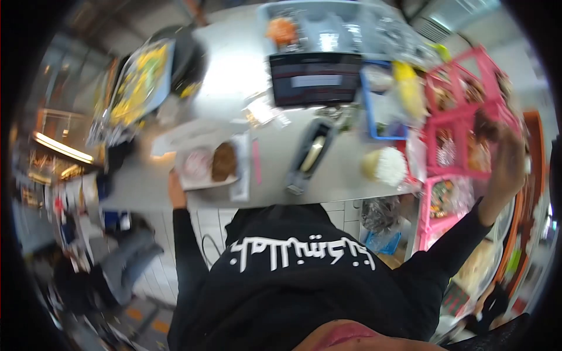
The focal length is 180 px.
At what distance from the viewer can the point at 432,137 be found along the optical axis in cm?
47.1

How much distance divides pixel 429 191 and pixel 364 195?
1.192 ft

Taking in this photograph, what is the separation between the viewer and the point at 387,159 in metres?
0.427

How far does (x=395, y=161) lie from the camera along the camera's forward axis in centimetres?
42.5

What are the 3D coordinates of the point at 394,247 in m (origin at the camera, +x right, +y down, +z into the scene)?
(0.851, 0.536, 1.193)

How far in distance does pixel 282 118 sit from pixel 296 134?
5.9cm

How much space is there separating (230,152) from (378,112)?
0.448m

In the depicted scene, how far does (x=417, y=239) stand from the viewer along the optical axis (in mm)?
552

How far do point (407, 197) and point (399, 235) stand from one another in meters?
0.328

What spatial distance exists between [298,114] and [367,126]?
21.4 cm

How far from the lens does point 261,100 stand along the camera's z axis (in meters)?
0.486

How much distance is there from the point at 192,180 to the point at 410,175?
2.207 feet

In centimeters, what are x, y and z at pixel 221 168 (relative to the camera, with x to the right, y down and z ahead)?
(-19.0, -3.6, 49.3)

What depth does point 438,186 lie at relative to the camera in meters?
0.489

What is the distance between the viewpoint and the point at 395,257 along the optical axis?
3.912 ft

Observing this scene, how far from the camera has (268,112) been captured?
1.591ft

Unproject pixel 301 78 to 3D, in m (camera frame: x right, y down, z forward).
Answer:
(0.036, -0.266, 0.417)

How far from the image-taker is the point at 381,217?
3.680ft
